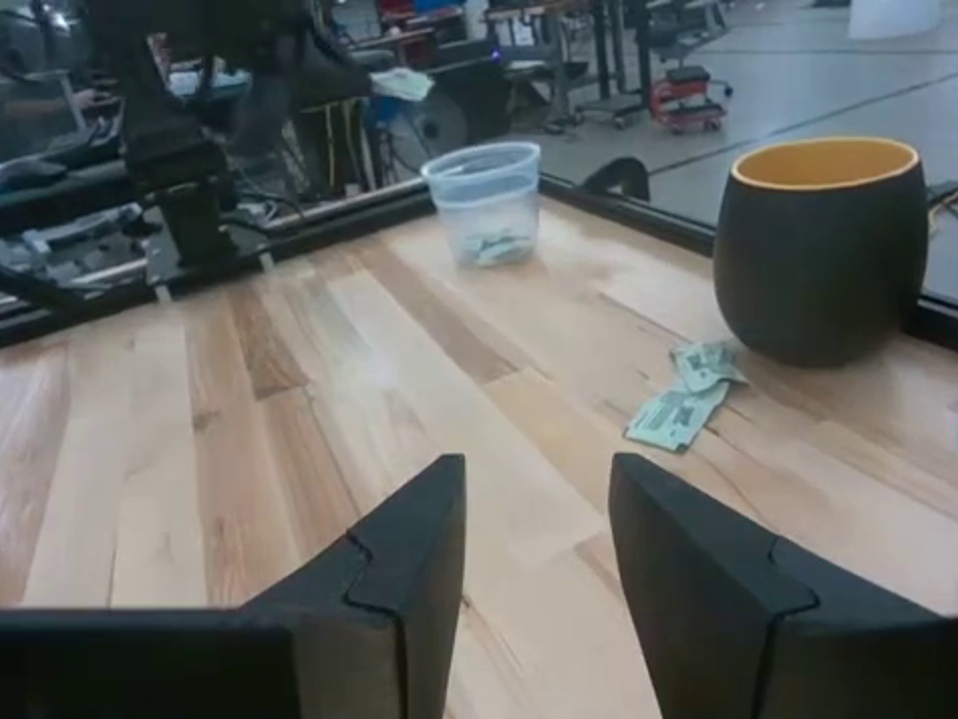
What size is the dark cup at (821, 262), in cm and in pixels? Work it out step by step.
True span ≈ 12.8 cm
Edge pixels: (821, 139), (821, 365)
Span in pixels = 365 − 139 = 226 px
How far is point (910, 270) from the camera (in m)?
0.324
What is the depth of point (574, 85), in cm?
403.8
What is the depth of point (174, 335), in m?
0.587
